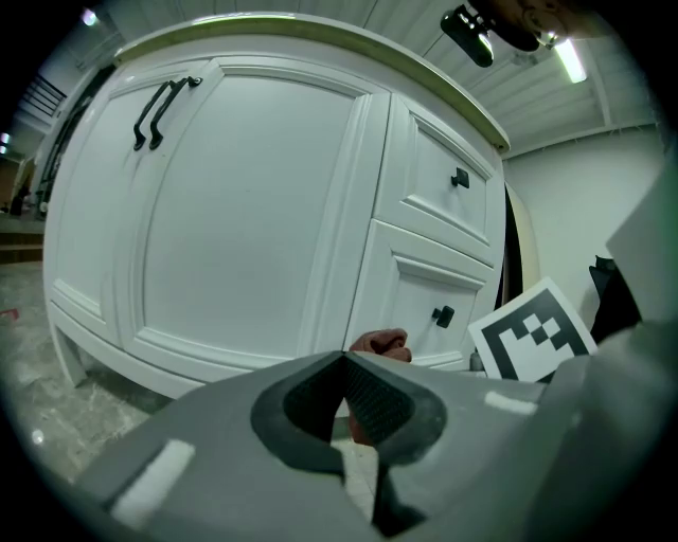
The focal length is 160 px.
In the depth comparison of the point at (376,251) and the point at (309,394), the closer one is the point at (309,394).
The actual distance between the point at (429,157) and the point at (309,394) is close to 31 cm.
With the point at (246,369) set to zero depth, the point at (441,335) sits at 8 cm.
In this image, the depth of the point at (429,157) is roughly 19 cm.
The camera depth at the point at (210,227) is 13 cm.
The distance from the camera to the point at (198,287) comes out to 13 cm.
